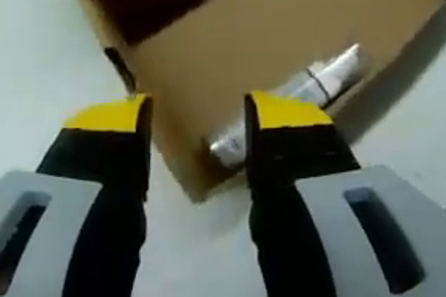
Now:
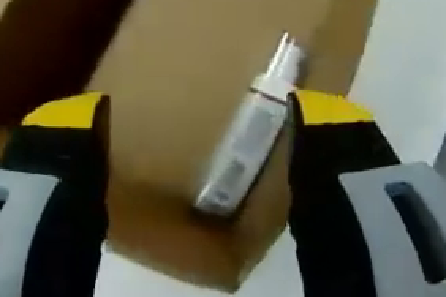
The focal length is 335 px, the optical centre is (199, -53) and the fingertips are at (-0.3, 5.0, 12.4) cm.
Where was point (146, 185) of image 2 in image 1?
[189, 118]
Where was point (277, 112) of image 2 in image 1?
[319, 99]
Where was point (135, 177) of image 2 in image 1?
[184, 109]
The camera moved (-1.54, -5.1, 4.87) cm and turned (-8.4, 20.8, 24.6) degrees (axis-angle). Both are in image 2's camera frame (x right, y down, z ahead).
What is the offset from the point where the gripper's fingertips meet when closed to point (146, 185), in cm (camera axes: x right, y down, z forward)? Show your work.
Same point in image 1: (189, 118)
Lens distortion: too large to triangulate
Estimated depth ≈ 17.0 cm
Right of the camera ≈ -3.3 cm
Down from the camera ≈ 15.0 cm
From the fingertips = (right, down, depth) - fingertips = (-3.3, 15.0, 17.0) - (-0.3, 5.0, 12.4) = (-3.0, 10.0, 4.6) cm
Between the fingers? no
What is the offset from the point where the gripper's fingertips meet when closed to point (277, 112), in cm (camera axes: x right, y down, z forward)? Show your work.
Same point in image 1: (319, 99)
Lens distortion: too large to triangulate
Estimated depth ≈ 16.8 cm
Right of the camera ≈ 4.4 cm
Down from the camera ≈ 9.3 cm
From the fingertips = (right, down, depth) - fingertips = (4.4, 9.3, 16.8) - (-0.3, 5.0, 12.4) = (4.7, 4.3, 4.4) cm
Between the fingers? no
